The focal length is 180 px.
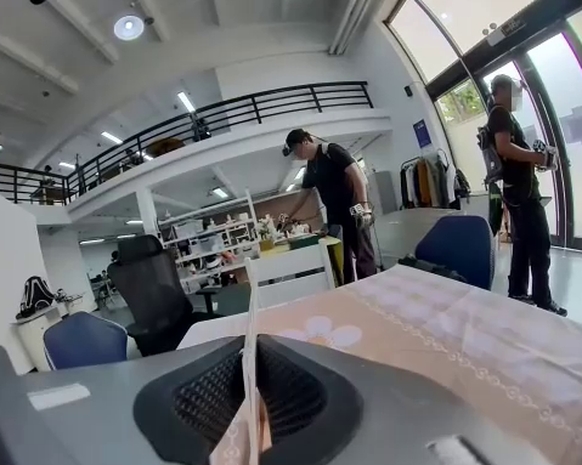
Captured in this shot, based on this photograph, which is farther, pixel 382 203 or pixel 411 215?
pixel 382 203

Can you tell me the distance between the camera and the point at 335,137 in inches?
144.60

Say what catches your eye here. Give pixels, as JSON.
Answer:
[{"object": "card", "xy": [250, 357]}]

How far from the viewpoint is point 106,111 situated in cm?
282.8

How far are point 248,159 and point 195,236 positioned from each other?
75.75 inches

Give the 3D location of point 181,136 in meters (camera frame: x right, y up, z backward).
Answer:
(-2.326, 2.197, -3.373)

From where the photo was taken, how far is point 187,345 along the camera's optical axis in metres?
0.357

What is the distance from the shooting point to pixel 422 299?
369 millimetres

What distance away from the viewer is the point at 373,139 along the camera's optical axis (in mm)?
4332

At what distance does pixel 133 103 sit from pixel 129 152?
1.765 m

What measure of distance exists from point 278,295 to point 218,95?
610.9 cm

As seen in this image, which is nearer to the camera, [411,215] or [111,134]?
[411,215]

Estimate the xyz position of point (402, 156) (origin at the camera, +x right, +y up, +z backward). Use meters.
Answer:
(2.416, 1.631, -3.620)

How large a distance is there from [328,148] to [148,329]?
5.962 feet

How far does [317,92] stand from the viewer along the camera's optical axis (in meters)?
3.579

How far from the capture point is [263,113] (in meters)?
3.420

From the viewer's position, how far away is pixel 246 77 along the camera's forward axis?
3.447 meters

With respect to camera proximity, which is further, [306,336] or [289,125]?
[289,125]
